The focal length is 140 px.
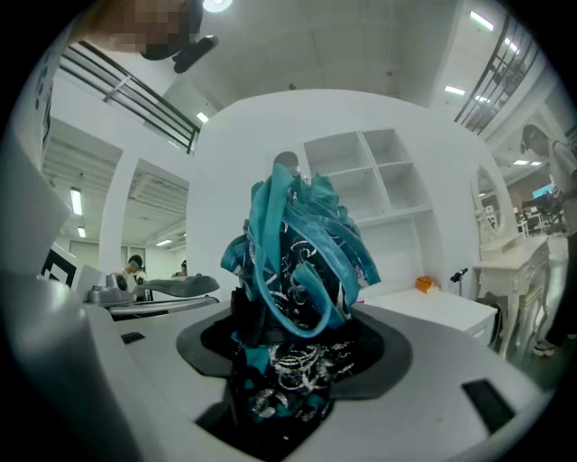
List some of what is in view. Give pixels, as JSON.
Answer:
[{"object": "umbrella", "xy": [299, 272]}]

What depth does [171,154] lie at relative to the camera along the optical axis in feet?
5.03

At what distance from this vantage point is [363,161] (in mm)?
848

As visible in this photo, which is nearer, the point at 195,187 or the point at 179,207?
the point at 195,187

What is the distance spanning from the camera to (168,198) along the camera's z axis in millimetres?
2257

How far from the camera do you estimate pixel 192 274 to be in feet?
4.82

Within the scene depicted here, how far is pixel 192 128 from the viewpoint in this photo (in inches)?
78.49

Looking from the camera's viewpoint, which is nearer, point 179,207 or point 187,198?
point 187,198

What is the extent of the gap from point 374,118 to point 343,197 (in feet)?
3.06

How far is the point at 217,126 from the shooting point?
6.008ft

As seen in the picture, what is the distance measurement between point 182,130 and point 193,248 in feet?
7.43

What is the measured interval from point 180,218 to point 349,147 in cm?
425.1

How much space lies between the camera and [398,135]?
2.293ft

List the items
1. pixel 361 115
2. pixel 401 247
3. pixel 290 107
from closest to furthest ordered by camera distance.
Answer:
1. pixel 401 247
2. pixel 361 115
3. pixel 290 107

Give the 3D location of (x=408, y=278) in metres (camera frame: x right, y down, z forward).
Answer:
(0.868, 0.338, 0.767)

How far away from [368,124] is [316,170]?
0.73 meters

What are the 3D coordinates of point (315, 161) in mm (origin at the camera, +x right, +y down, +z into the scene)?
(242, -619, 1122)

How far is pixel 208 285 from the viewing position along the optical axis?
95.3 centimetres
